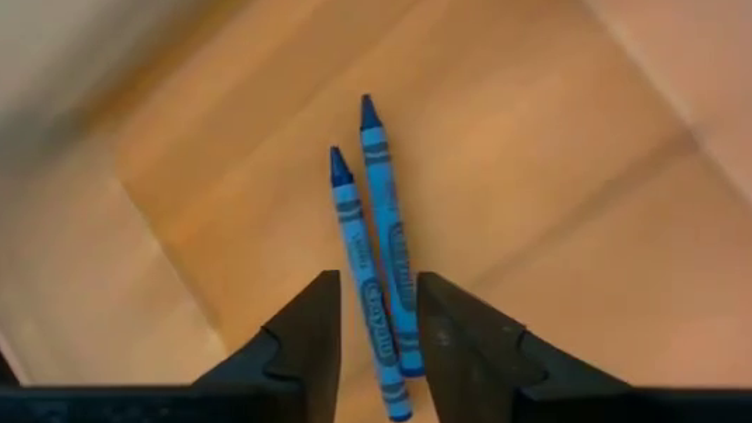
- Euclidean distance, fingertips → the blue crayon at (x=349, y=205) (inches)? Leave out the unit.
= 1.7
